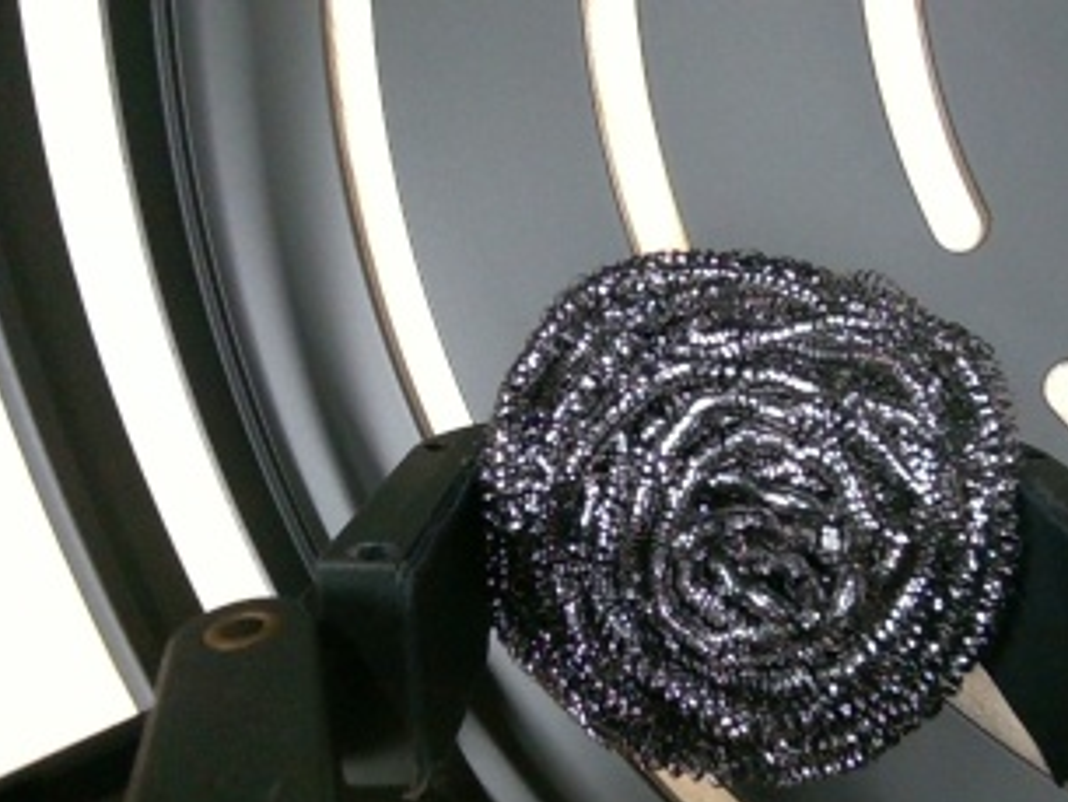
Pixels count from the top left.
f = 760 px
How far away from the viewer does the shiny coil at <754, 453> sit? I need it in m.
~0.064 metres
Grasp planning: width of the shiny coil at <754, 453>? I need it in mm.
~48 millimetres
